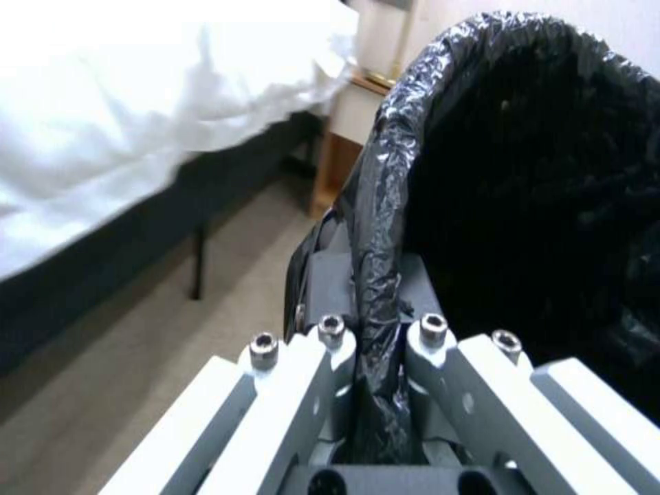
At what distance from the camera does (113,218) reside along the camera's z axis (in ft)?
1.446

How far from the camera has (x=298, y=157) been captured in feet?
5.550

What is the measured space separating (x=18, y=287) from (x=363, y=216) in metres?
0.403

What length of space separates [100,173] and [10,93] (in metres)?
0.103

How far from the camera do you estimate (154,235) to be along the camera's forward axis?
540 millimetres

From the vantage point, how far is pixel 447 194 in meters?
0.189

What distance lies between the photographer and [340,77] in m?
1.073

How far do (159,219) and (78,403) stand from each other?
0.274m

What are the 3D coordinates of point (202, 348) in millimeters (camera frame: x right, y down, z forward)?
(-273, 165, 717)

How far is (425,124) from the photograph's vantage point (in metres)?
0.117

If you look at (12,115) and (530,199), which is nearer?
(530,199)

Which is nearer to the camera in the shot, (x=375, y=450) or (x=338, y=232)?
(x=375, y=450)

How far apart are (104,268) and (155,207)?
106 mm

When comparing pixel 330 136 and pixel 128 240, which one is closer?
pixel 128 240

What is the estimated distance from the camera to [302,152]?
1670 millimetres

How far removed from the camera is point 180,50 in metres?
0.410

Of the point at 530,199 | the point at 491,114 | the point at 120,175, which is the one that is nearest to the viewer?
the point at 491,114

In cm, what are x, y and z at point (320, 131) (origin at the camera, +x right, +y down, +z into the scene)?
(-4.1, -38.9, 151.3)

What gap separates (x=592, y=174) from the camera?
0.180 metres

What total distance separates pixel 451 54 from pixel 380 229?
0.065m

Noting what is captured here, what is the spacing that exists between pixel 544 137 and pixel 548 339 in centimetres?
9.6

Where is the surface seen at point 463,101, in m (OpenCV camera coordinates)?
(0.059, -0.047, 0.145)

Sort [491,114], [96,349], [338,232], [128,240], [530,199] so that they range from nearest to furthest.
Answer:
[338,232], [491,114], [530,199], [128,240], [96,349]
